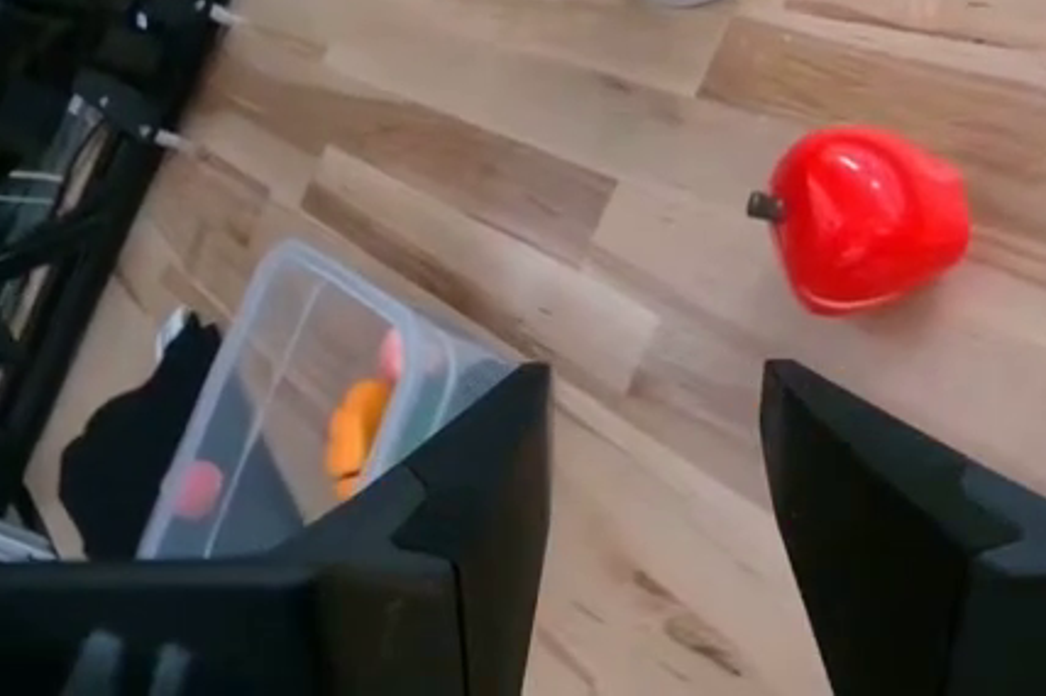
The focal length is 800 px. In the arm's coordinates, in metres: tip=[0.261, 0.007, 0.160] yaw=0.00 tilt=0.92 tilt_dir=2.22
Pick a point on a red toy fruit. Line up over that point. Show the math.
Red toy fruit: at (866, 216)
Where the gripper would land: (988, 465)
Gap right in the image ≈ -0.011 m
Gap up in the image ≈ 0.068 m
Image right, in the arm's axes = (cos(yaw), sin(yaw)) = (cos(0.00), sin(0.00)) = (1.000, 0.000)
Image up, in the arm's axes = (-sin(yaw), cos(yaw)) = (0.000, 1.000)
Move = gap right * image right + gap up * image up = -0.011 * (1.000, 0.000) + 0.068 * (0.000, 1.000) = (-0.011, 0.068) m
Goal = tip + move = (0.261, 0.007) + (-0.011, 0.068) = (0.250, 0.075) m
Distance to move = sqrt((-0.011)^2 + 0.068^2) = 0.069 m
Lined up already (within 0.02 m)? 0.069 >= 0.02, so no
